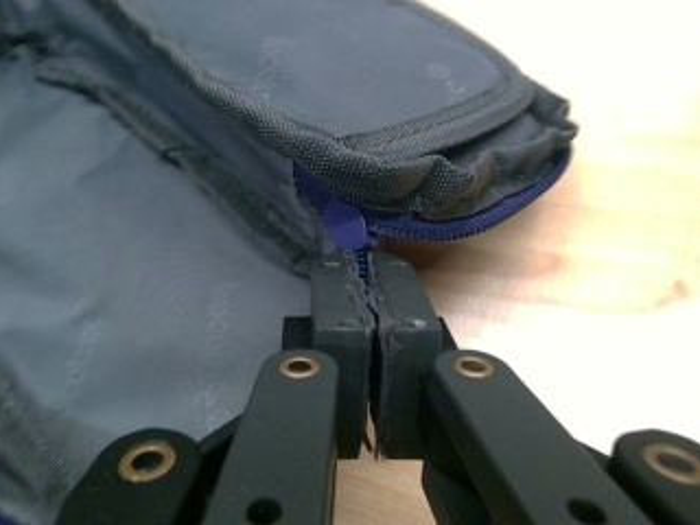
> What's the z-distance of the spot at 327,305 from the camera?
around 0.087 meters
> Tell me how far it is between the pouch at 75,252 and the spot at 694,394.
around 0.192 meters
> Compare the depth of the pouch at 75,252 and the spot at 694,394; which is closer to the camera?
the spot at 694,394
> How much deeper does the spot at 9,184 sit in the image than the spot at 239,103?
around 0.069 meters
> What depth would a depth sensor at the camera report for the spot at 390,464?
around 0.125 meters
> distance from camera to the spot at 510,311?
around 0.138 meters
